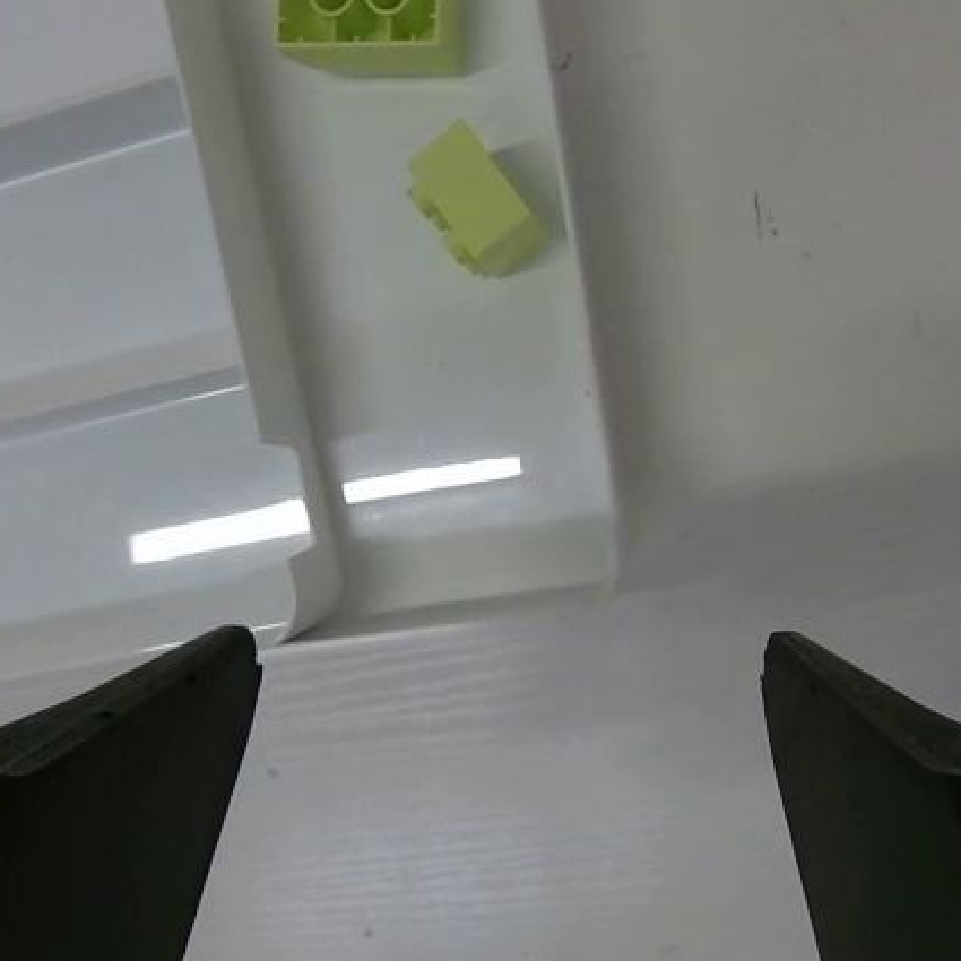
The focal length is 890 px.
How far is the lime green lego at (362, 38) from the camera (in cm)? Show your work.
Actual size ~ 5.1 cm
Opposite edges: (276, 38), (460, 38)
Apparent size = 460 - 276 = 184 px
Distance = focal length * actual size / apparent size = 890 * 5.1 / 184 = 24.7 cm
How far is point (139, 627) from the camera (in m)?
0.291
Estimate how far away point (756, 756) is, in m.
0.270
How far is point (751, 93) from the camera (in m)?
0.250
